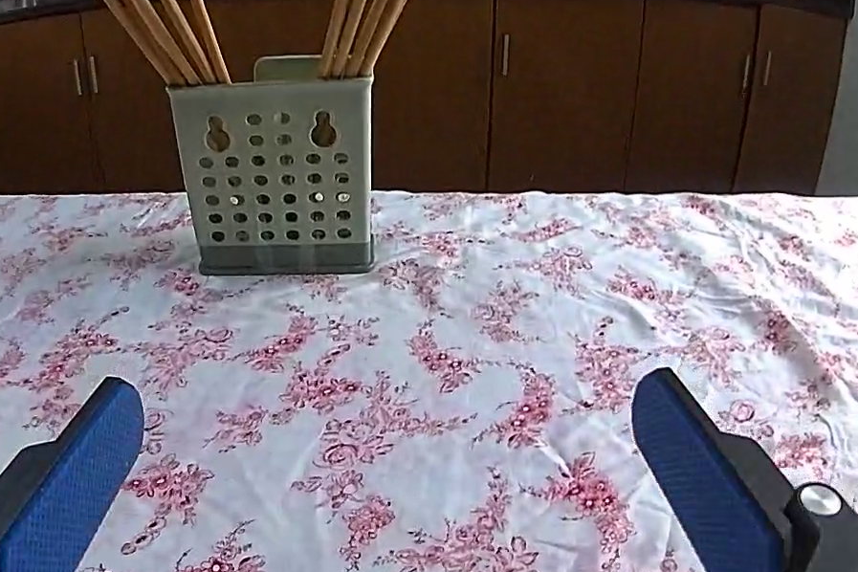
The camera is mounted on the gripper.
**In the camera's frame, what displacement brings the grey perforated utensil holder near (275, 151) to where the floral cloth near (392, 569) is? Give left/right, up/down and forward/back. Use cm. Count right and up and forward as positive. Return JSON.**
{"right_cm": 7.4, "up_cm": -18.5, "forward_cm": -16.4}

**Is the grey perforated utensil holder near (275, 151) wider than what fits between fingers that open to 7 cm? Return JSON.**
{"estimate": true}

